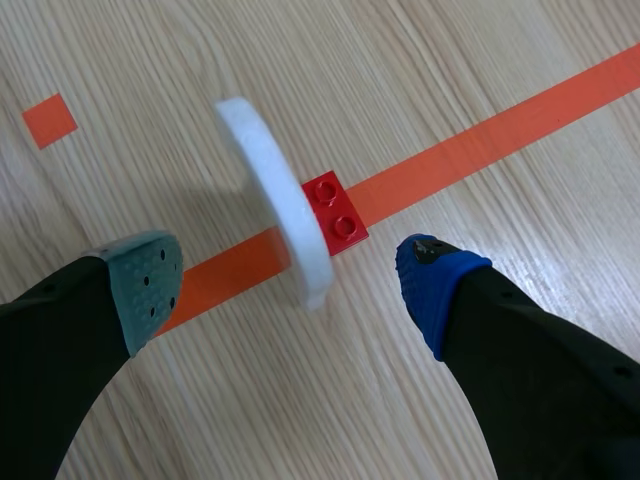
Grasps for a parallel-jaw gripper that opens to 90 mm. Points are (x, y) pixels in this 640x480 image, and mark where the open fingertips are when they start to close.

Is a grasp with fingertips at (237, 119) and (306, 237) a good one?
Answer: No

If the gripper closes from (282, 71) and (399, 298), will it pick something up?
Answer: No

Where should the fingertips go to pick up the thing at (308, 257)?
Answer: [[223, 195], [312, 152]]

